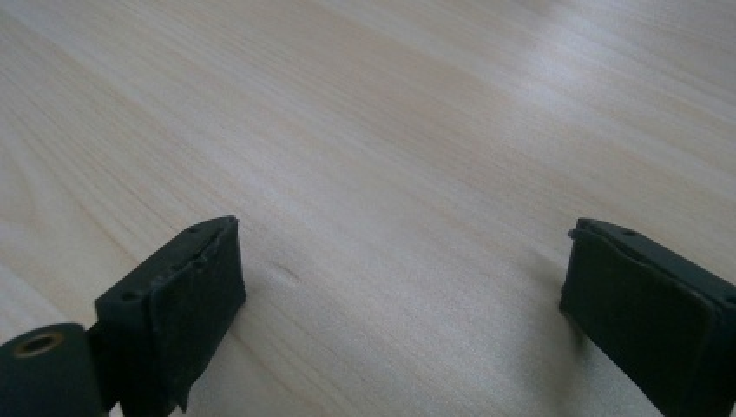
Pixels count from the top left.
The z-distance from the camera to the point at (212, 146) is 0.12 m.
For the point at (403, 35) versus the point at (92, 238), closer to the camera is the point at (92, 238).
Of the point at (492, 327) and the point at (306, 152), the one nearer the lens is the point at (492, 327).
The real-world distance between the point at (144, 191) and the point at (92, 238) is approximately 0.02 m.
